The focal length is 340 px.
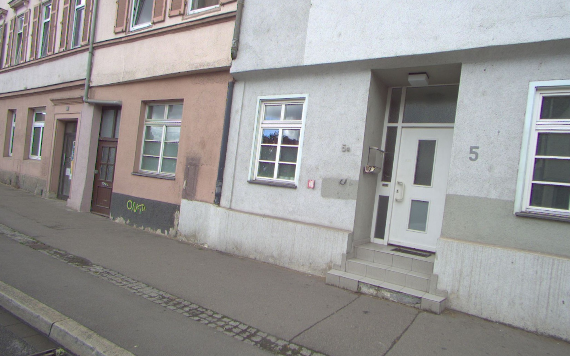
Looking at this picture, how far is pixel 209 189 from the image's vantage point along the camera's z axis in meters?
7.38

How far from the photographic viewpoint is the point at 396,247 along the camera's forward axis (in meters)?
6.00

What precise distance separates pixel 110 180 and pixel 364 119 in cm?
772

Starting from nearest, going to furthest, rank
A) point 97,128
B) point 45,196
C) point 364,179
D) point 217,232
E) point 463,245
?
point 463,245 < point 364,179 < point 217,232 < point 97,128 < point 45,196

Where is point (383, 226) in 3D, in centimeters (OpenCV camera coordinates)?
(213, 100, 719)

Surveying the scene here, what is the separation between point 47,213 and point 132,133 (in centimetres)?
308

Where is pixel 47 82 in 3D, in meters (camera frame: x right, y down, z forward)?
(-8.12, -3.14, 12.19)

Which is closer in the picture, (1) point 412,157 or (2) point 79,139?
(1) point 412,157

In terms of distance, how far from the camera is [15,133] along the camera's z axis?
13.7 m

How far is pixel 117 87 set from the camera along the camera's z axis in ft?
31.2

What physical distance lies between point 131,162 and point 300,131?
4776 mm

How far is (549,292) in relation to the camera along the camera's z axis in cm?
389

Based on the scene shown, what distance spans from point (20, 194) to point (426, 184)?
42.0 ft

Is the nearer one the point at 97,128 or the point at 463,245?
the point at 463,245

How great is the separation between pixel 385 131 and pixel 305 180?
5.76ft

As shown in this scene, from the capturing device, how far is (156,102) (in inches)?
347

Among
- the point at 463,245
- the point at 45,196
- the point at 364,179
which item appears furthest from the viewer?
the point at 45,196

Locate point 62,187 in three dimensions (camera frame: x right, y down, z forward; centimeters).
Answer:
(-733, 33, 1154)

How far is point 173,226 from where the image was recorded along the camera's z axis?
7876mm

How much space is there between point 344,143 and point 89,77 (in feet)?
27.1

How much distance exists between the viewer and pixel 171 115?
28.1 feet

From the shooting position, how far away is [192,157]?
778 cm

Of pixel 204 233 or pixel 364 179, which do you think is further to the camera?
pixel 204 233
